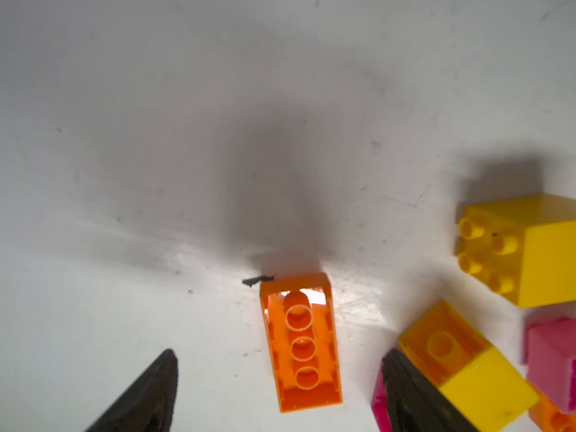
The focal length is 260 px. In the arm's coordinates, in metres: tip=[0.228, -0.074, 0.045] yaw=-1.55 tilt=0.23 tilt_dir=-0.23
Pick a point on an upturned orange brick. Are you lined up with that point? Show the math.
Upturned orange brick: at (301, 345)
Where the gripper would land: (273, 317)
Gap right in the picture ≈ 0.014 m
Gap up in the picture ≈ -0.016 m
Picture right, in the arm's axes = (cos(yaw), sin(yaw)) = (cos(-1.55), sin(-1.55)) = (0.021, -1.000)
Picture up, in the arm's axes = (-sin(yaw), cos(yaw)) = (1.000, 0.021)
Move = gap right × picture right + gap up × picture up = 0.014 × (0.021, -1.000) + (-0.016) × (1.000, 0.021) = (-0.016, -0.014) m
Target = tip + move = (0.228, -0.074) + (-0.016, -0.014) = (0.212, -0.088) m
Length of the move = √((-0.016)² + (-0.014)²) = 0.021 m
Lined up (within 0.02 m)? 0.021 ≥ 0.02, so no
